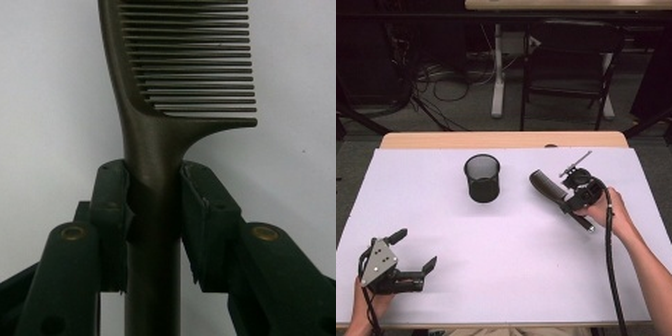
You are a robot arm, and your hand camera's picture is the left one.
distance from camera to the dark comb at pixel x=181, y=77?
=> About 89 millimeters from the camera.
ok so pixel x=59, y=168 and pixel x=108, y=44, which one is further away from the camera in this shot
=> pixel x=59, y=168
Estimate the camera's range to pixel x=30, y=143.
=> That's 140 millimeters.
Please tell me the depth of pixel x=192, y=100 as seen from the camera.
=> Roughly 89 millimeters.
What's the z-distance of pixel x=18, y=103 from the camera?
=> The camera is 142 millimeters from pixel x=18, y=103.
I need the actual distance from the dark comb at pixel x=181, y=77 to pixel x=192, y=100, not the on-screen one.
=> They're about 7 millimeters apart.
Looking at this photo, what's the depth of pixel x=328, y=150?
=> It's roughly 151 millimeters from the lens.
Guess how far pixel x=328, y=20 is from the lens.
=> It's roughly 158 millimeters from the lens.
